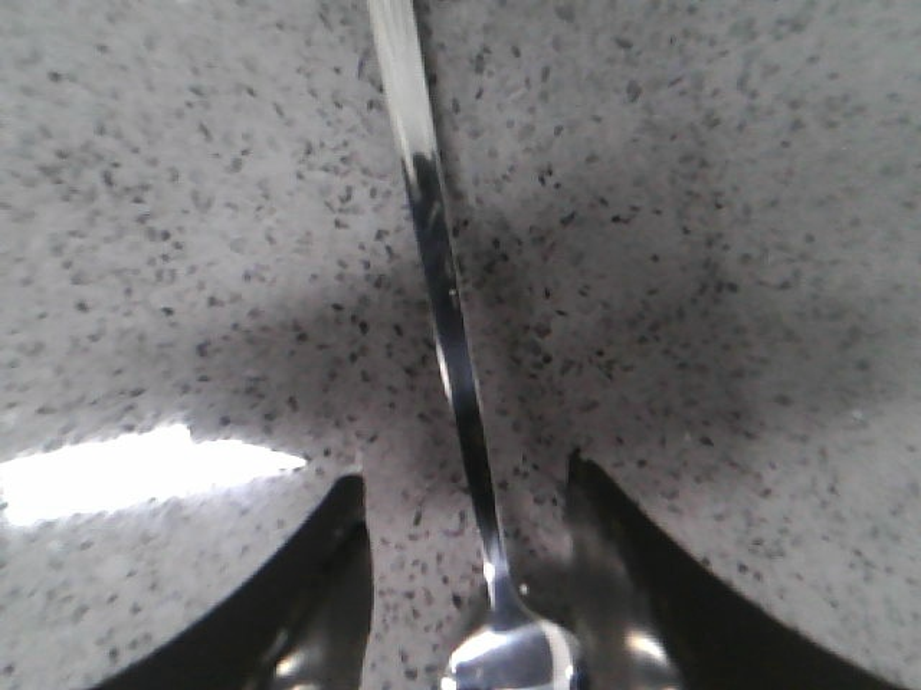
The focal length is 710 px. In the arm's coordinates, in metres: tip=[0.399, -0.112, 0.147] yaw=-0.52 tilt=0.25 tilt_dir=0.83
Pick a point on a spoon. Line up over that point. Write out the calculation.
Spoon: pixel (446, 329)
Where the gripper would land: (462, 459)
Gap right in the picture ≈ -0.003 m
Gap up in the picture ≈ 0.028 m
Picture right, in the arm's axes = (cos(yaw), sin(yaw)) = (cos(-0.52), sin(-0.52)) = (0.868, -0.497)
Picture up, in the arm's axes = (-sin(yaw), cos(yaw)) = (0.497, 0.868)
Move = gap right · picture right + gap up · picture up = -0.003 · (0.868, -0.497) + 0.028 · (0.497, 0.868) = (0.011, 0.026) m
Goal = tip + move = (0.399, -0.112) + (0.011, 0.026) = (0.410, -0.086) m
Distance to move = √(0.011² + 0.026²) = 0.028 m
Already lined up (within 0.02 m)? 0.028 ≥ 0.02, so no
